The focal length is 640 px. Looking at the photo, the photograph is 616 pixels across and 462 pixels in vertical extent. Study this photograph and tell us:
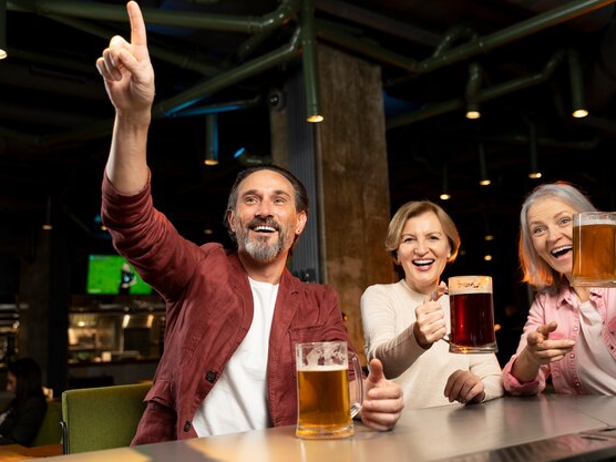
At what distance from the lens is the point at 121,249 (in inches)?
66.3

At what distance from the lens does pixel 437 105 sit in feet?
20.7

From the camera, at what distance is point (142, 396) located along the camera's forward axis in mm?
2184

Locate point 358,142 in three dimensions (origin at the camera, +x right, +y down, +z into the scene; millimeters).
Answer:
(409, -720, 5155)

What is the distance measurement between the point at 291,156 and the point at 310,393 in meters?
3.97

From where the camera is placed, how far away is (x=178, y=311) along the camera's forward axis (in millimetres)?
1965

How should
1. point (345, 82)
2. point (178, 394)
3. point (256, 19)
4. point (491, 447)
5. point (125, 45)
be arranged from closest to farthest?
point (491, 447) → point (125, 45) → point (178, 394) → point (256, 19) → point (345, 82)

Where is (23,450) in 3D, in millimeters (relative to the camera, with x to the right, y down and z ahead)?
(-1664, 1285, 3746)

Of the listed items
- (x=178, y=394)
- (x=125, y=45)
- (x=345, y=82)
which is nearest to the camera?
(x=125, y=45)

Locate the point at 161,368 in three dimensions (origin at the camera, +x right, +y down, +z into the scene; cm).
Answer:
(-44, 41, 190)

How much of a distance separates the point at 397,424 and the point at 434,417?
6.0 inches

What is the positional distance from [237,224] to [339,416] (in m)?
0.95

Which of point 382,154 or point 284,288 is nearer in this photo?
point 284,288

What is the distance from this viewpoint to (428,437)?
1.25 metres

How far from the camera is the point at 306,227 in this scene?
15.8 ft

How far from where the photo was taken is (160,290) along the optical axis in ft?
6.28

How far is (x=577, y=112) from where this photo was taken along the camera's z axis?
503cm

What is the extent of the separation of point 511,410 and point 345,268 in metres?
3.22

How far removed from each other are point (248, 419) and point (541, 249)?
3.45 feet

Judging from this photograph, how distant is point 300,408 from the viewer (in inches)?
51.4

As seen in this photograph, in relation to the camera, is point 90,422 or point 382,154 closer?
point 90,422

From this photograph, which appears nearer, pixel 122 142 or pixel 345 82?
pixel 122 142

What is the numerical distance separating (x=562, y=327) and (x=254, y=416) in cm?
102
